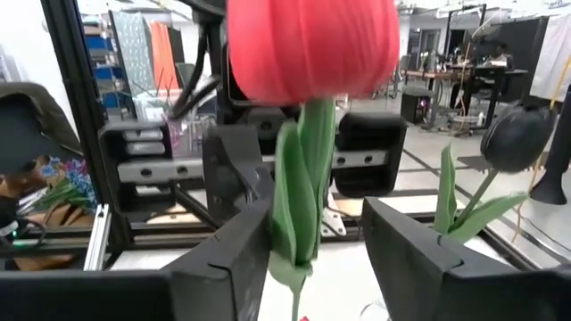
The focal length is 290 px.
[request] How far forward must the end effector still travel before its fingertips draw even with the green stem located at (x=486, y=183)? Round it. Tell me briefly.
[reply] The green stem located at (x=486, y=183) is 0.09 m ahead.
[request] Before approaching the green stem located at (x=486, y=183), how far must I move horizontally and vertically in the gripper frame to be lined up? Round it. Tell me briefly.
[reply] Move 0.13 m right and 0.03 m down.
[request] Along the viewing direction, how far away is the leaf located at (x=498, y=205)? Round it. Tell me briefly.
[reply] The leaf located at (x=498, y=205) sits about 0.21 m away.
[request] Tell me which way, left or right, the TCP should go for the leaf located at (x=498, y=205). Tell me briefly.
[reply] Right, I think.
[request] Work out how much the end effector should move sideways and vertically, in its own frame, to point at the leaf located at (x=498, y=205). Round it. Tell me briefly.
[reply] Move 0.14 m right and 0.05 m down.
